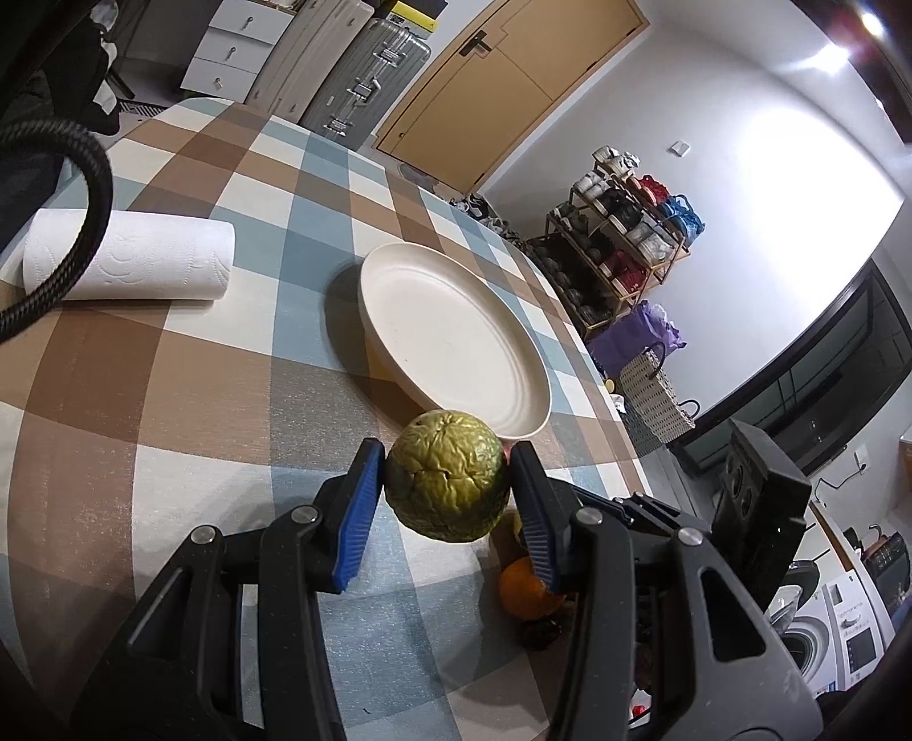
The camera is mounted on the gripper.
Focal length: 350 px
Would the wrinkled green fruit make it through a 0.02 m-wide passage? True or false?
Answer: False
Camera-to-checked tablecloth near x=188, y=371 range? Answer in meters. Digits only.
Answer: 0.126
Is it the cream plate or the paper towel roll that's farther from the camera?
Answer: cream plate
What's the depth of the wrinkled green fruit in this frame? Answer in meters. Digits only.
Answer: 0.098
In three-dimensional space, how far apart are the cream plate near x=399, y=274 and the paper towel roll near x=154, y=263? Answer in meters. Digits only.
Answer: 0.188
